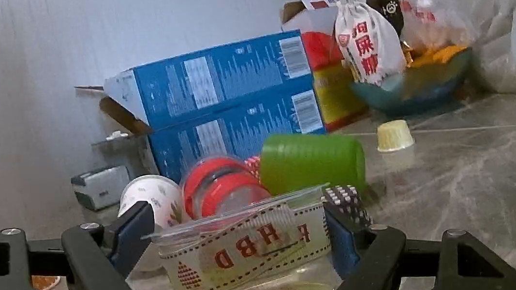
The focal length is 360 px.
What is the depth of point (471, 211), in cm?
20.4
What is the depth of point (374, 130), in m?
0.56
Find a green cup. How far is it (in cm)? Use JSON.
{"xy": [295, 162], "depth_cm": 30.5}
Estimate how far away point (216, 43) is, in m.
0.89
